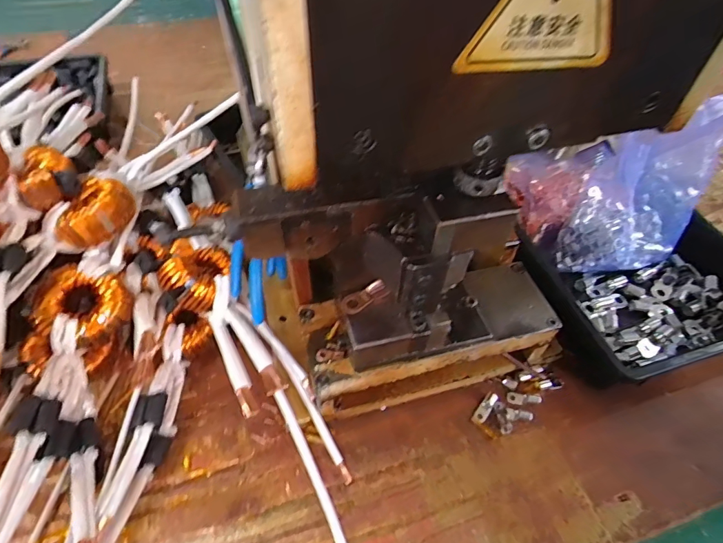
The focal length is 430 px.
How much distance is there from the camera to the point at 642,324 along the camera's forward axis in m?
0.50

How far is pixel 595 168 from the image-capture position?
0.57m

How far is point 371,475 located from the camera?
39.8 cm

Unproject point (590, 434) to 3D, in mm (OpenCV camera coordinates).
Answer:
(231, 164, 426)

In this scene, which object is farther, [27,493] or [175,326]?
[175,326]

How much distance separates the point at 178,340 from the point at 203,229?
0.21 metres

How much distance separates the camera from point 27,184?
390mm

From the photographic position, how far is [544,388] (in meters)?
0.45

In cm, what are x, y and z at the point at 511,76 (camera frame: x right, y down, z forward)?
(7.0, -9.1, 20.2)

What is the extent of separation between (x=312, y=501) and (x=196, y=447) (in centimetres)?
12.5

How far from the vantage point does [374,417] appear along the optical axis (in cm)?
43.4

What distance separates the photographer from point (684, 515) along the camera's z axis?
379 millimetres

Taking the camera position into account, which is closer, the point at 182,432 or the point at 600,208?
the point at 182,432

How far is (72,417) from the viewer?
14.89 inches

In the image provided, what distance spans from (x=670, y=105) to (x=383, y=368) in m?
0.27

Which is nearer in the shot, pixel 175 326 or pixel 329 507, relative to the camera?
pixel 329 507

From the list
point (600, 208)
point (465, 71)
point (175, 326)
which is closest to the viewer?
point (465, 71)

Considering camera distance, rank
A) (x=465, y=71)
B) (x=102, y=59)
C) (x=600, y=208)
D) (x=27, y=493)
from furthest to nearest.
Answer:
(x=102, y=59) > (x=600, y=208) > (x=27, y=493) > (x=465, y=71)

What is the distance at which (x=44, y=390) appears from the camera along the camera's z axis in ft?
1.15

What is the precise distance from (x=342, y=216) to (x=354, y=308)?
0.11m

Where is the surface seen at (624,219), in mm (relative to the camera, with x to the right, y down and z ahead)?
(327, -64, 531)

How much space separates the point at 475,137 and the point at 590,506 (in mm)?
358

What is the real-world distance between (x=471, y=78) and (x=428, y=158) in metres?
0.04
